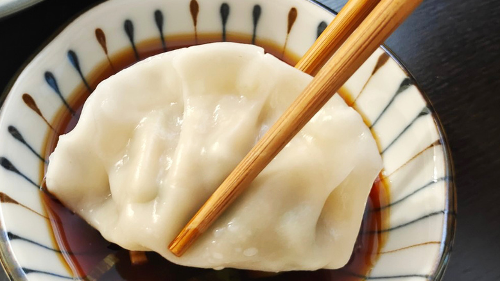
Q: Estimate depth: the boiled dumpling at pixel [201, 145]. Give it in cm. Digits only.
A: 17.2
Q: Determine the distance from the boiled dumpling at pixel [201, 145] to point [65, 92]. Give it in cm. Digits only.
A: 4.0
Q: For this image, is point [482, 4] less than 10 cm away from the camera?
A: no
